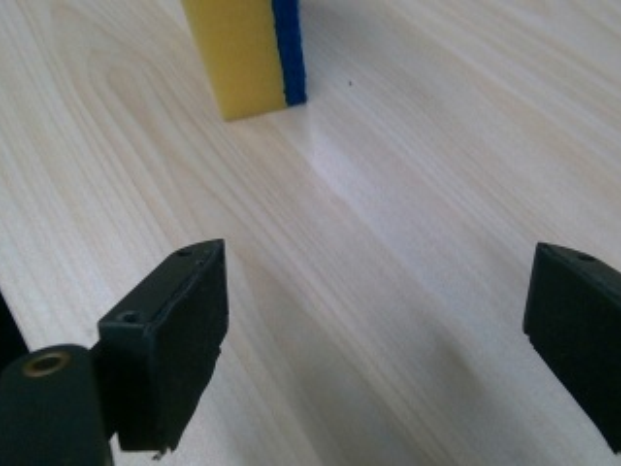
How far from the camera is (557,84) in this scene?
162 mm

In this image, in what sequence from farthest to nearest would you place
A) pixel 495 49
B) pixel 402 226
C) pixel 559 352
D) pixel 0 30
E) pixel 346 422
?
pixel 0 30
pixel 495 49
pixel 402 226
pixel 346 422
pixel 559 352

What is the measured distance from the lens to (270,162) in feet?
0.512

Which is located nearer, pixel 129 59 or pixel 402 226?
pixel 402 226

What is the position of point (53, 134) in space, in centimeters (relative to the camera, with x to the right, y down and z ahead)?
(-9.9, -3.8, 16.8)

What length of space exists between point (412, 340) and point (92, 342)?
0.097 metres

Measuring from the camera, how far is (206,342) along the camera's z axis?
0.083 meters

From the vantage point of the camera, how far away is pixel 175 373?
0.232 feet

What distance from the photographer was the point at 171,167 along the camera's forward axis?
0.158 metres

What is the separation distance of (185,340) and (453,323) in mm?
84

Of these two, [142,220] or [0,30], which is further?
[0,30]

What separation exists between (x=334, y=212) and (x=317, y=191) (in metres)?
0.010

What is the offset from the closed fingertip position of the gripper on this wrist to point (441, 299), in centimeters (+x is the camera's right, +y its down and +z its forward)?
(2.6, 1.5, 1.8)

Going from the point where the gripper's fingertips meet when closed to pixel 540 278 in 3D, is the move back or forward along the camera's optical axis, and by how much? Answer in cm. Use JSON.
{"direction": "back", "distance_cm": 2.3}

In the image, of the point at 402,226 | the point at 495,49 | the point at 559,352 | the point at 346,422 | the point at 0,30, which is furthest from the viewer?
the point at 0,30

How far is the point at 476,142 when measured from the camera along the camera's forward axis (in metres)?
0.153

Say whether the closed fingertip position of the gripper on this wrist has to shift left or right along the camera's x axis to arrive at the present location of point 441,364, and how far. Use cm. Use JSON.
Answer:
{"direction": "right", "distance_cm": 2.3}

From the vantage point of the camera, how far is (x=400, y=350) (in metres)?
0.125

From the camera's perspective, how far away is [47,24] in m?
0.195

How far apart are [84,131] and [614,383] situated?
0.183m

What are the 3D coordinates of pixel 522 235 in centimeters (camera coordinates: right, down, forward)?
(7.1, 0.1, 13.6)

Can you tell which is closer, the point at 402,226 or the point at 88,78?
the point at 402,226

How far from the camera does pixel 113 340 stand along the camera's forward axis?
6.4cm

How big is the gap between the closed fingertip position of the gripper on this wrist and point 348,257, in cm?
2.7

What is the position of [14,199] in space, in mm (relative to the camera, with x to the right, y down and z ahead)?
(-106, -12, 156)

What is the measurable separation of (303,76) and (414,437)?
0.124 meters

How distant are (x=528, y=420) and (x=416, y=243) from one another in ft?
0.199
